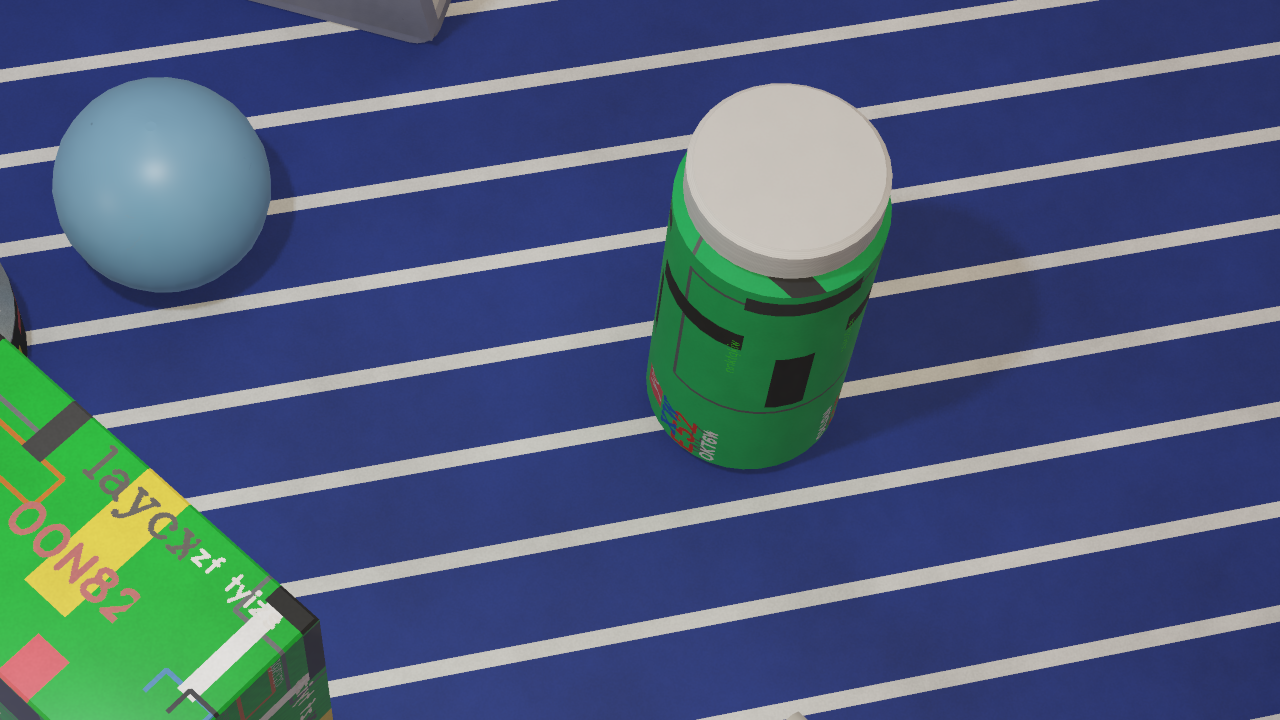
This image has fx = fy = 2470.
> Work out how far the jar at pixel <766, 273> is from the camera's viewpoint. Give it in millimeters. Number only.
715
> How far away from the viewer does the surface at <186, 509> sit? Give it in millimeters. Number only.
576
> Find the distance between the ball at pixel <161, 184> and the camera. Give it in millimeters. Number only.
792
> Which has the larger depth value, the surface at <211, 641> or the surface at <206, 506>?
surface at <206, 506>
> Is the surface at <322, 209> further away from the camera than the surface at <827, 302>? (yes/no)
yes
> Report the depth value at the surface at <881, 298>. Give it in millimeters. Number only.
866
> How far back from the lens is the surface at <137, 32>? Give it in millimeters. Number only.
898
